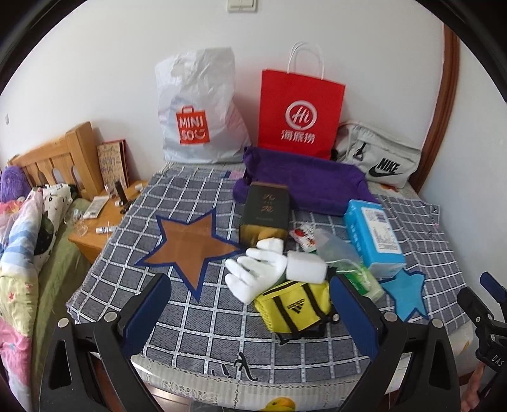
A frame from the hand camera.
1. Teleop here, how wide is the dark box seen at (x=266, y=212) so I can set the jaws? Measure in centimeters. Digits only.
7.8
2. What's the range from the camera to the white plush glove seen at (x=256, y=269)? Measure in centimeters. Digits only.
28.0
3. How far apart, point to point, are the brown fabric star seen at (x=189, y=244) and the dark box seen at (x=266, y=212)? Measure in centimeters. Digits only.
14.7
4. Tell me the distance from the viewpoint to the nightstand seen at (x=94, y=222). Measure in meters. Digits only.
0.575
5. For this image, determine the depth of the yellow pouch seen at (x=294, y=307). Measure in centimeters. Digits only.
24.8
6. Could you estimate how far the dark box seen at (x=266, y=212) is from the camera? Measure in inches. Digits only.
12.6
